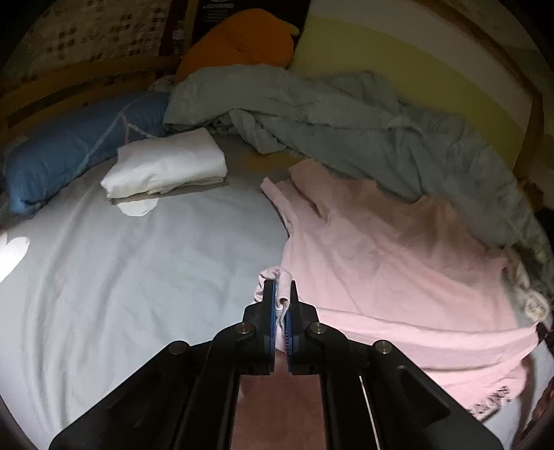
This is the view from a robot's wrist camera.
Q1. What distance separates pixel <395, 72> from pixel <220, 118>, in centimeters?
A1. 80.5

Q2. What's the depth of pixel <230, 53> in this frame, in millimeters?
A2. 557

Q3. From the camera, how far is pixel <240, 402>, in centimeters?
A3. 11.0

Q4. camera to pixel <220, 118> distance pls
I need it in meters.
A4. 0.438

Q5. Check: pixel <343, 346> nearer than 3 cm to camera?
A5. no

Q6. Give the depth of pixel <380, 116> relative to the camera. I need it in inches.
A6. 18.6

